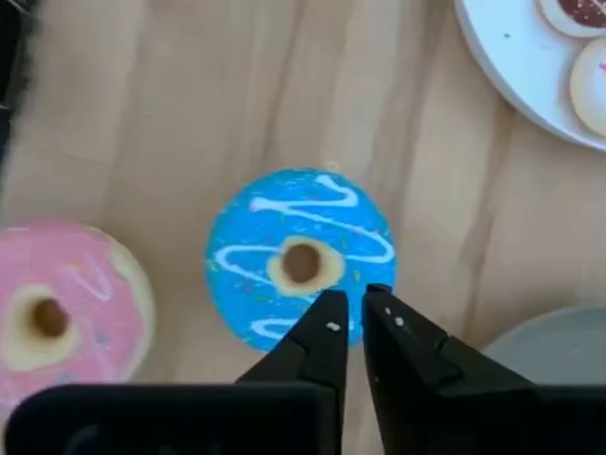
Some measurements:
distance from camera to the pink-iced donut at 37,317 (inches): 6.5
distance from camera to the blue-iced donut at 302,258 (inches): 7.0
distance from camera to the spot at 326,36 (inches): 7.7
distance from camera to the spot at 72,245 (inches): 6.3
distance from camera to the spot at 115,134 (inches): 7.4
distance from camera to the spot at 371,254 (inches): 6.7
